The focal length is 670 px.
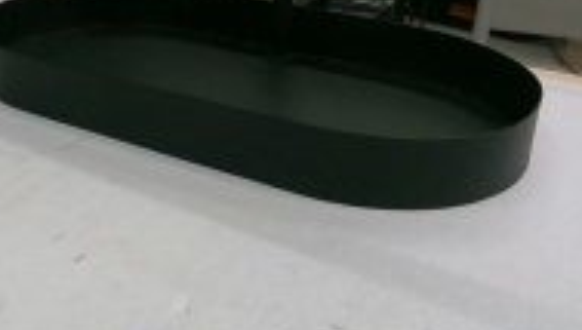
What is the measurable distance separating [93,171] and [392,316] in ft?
0.43

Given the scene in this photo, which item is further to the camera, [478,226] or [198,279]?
[478,226]

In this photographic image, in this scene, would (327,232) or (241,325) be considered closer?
(241,325)

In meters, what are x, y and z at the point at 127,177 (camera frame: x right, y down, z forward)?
(-0.066, 0.005, 0.266)

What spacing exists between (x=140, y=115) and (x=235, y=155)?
47 millimetres

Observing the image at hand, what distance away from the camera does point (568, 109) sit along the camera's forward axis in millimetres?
368

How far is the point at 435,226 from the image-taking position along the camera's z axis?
10.01 inches

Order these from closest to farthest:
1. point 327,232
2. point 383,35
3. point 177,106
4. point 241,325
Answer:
point 241,325 < point 327,232 < point 177,106 < point 383,35

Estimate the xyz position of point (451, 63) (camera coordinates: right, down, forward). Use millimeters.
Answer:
(85, -55, 369)

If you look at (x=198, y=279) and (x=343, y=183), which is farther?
(x=343, y=183)

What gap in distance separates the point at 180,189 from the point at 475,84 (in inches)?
6.91

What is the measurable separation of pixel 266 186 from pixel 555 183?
11.9 cm

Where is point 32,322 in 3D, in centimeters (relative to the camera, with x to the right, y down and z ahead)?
(-7.4, 4.5, 18.8)

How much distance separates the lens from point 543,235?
0.25m

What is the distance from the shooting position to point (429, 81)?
373mm

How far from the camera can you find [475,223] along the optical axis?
258 mm

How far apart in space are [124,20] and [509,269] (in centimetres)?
29.5

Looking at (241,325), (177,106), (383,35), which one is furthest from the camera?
(383,35)

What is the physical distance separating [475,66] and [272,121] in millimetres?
147

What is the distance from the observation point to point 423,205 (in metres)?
0.26

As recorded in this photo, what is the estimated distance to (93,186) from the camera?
0.842 feet

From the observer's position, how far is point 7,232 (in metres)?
0.22

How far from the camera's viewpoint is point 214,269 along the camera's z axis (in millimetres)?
219
